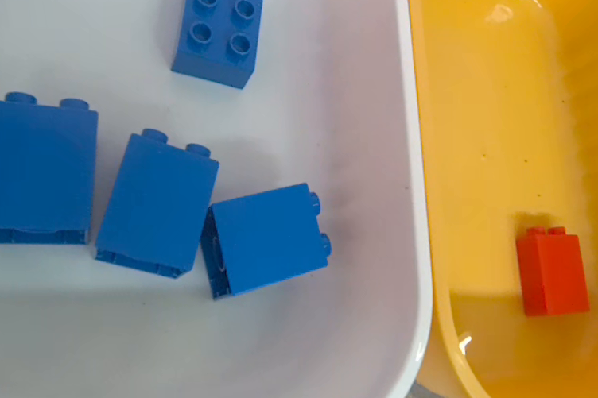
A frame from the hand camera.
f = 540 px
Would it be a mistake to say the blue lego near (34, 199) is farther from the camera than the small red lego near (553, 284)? Yes.
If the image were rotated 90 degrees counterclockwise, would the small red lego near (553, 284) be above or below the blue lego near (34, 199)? Above.
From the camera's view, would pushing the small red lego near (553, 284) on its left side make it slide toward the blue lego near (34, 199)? No.
